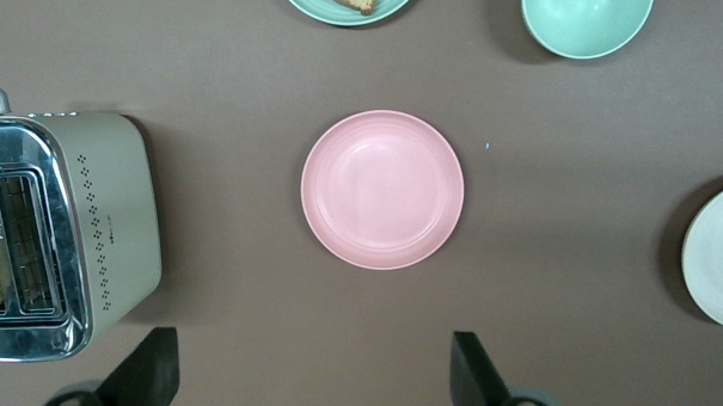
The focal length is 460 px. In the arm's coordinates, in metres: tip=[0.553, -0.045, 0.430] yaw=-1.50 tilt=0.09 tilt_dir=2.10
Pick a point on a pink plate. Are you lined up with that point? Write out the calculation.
Pink plate: at (381, 189)
Going straight down, the gripper lands at: (364, 186)
Gap right in the picture ~ 0.022 m
Gap up in the picture ~ -0.004 m
Picture right, in the arm's axes = (cos(yaw), sin(yaw)) = (cos(-1.50), sin(-1.50)) = (0.071, -0.997)
Picture up, in the arm's axes = (-sin(yaw), cos(yaw)) = (0.997, 0.071)
Move = gap right * picture right + gap up * picture up = 0.022 * (0.071, -0.997) + (-0.004) * (0.997, 0.071) = (-0.002, -0.022) m
Goal = tip + move = (0.553, -0.045) + (-0.002, -0.022) = (0.551, -0.067) m
Distance to move = sqrt((-0.002)**2 + (-0.022)**2) = 0.022 m
Lined up (within 0.02 m)? 0.022 >= 0.02, so no
